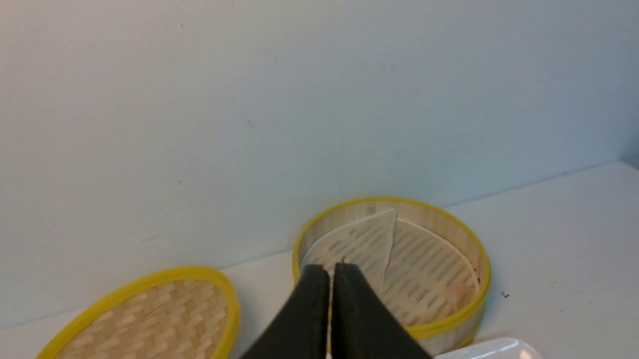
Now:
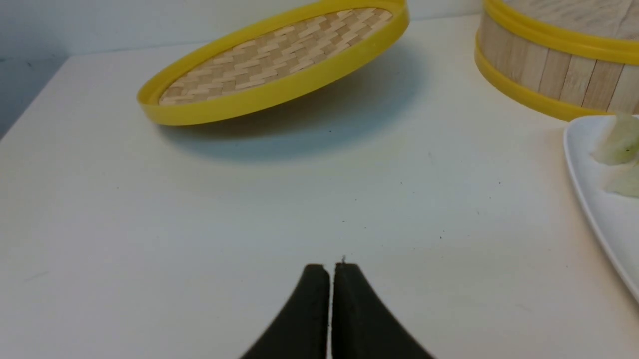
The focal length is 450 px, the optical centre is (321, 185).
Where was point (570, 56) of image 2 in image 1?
hidden
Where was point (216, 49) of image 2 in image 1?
[76, 328]
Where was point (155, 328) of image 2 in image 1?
out of view
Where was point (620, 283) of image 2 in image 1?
out of view
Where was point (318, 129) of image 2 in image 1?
out of view
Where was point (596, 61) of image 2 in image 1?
hidden
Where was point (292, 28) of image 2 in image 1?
[145, 295]
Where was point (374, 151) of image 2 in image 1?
out of view
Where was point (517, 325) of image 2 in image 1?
out of view
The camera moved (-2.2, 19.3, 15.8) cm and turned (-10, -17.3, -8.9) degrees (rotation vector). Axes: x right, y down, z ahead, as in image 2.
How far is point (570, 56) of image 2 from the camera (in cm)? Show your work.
Match in image 1: hidden, so can't triangulate
Depth by eye ≈ 34.7 cm
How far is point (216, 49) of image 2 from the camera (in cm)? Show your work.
Match in image 1: (76, 328)
Lens distortion: small
Without the rotation = (76, 328) rotated by (10, 17.3, 8.9) degrees = (225, 210)
Parallax in y = 210 − 49 = 161 px
Pixels from centre = 210 − 185 = 25 px
Depth = (focal length × move down − pixels from centre × move ahead) / parallax = (450 × 19.3 − 25 × 15.8) / 161 = (8685 − 395) / 161 = 8290 / 161 = 51.5 cm
